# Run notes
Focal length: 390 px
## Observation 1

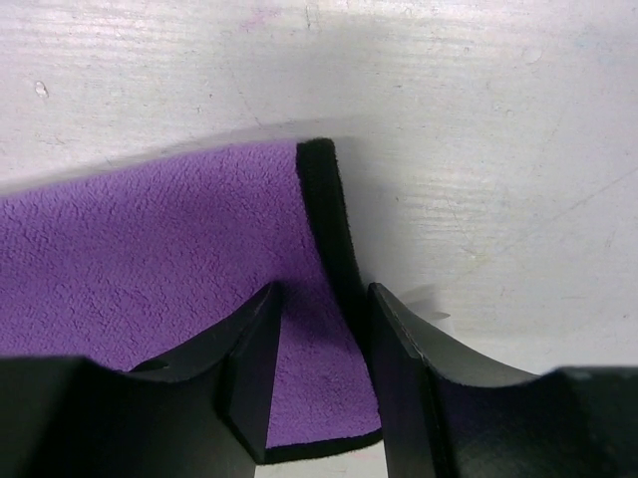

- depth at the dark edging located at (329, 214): 12.9 cm
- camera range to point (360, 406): 16.5 cm
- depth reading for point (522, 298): 14.9 cm
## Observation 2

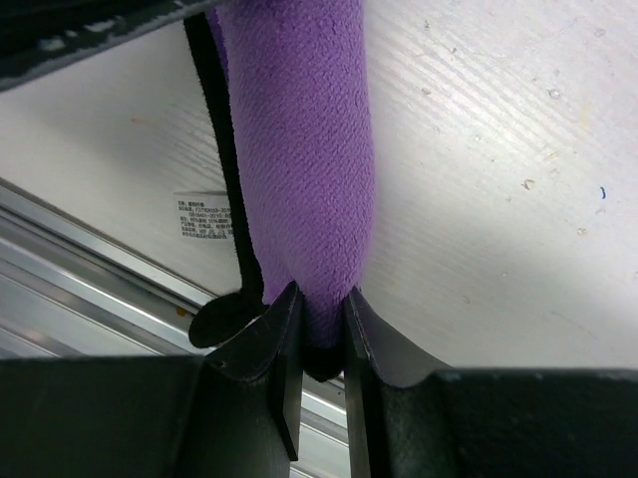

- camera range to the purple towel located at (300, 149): 12.3 cm
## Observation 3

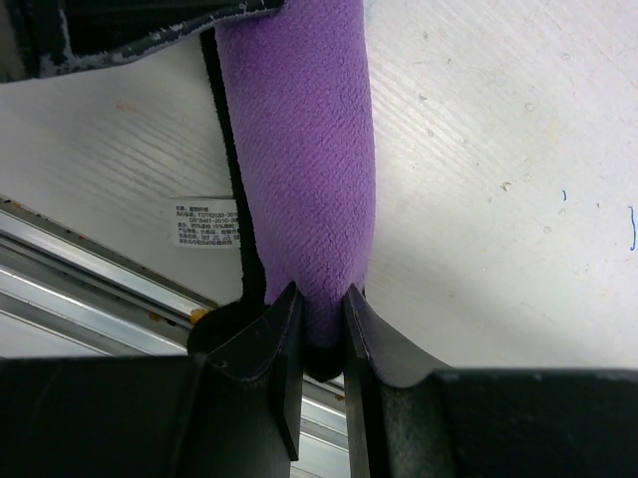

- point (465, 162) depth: 17.4 cm
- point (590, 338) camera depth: 21.0 cm
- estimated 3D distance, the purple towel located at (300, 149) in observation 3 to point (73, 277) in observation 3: 11.8 cm
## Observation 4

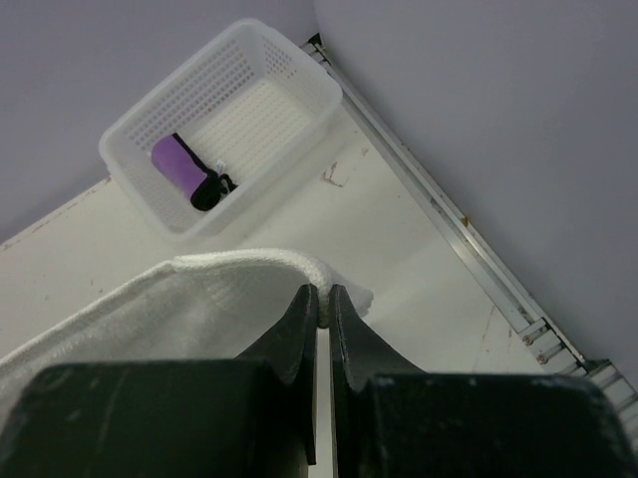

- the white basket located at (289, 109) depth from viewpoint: 70.7 cm
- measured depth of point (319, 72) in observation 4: 59.8 cm
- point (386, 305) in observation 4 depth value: 58.0 cm
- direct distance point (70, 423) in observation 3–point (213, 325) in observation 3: 15.1 cm
